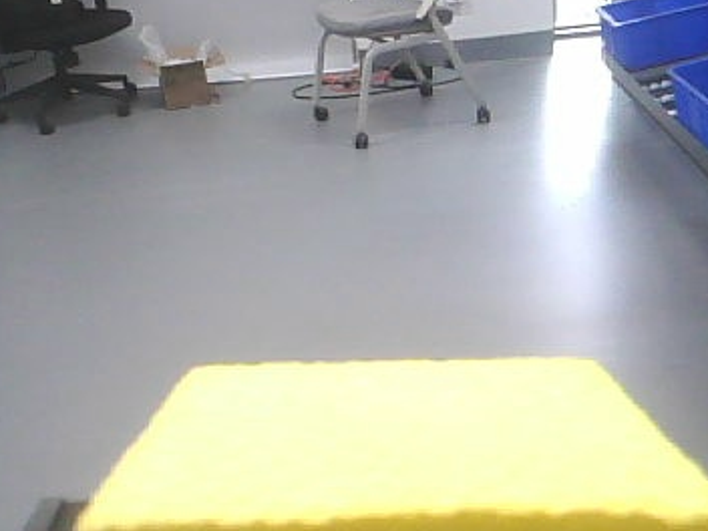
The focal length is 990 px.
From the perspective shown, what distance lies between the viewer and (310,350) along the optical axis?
7.345 ft

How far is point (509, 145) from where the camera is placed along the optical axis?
130.70 inches

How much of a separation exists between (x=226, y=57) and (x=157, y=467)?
4.49m

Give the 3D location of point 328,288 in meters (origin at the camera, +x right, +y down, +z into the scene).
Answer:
(-0.064, 0.058, 2.508)

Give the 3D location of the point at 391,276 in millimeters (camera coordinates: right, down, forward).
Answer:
(92, 28, 2527)

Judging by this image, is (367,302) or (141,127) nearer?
(367,302)

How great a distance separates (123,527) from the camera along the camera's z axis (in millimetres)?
76

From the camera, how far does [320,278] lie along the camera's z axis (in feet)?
8.41

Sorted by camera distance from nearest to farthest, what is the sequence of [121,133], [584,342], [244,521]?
1. [244,521]
2. [584,342]
3. [121,133]

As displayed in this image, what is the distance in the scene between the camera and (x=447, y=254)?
102.82 inches

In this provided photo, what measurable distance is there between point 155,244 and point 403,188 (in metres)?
0.76

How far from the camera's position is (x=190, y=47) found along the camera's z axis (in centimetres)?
435.5

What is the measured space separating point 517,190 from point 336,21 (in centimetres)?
100.1

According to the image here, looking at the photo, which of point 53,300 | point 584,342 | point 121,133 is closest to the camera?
point 584,342

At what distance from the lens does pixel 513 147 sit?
130.49 inches

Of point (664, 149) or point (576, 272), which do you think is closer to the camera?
point (576, 272)

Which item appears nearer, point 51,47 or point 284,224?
point 284,224

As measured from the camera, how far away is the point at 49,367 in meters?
2.31

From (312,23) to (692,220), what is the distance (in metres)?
2.27

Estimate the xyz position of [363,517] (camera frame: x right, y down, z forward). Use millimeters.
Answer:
(1, 19, 76)

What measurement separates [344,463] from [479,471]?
0.037 feet

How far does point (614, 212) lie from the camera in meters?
2.73
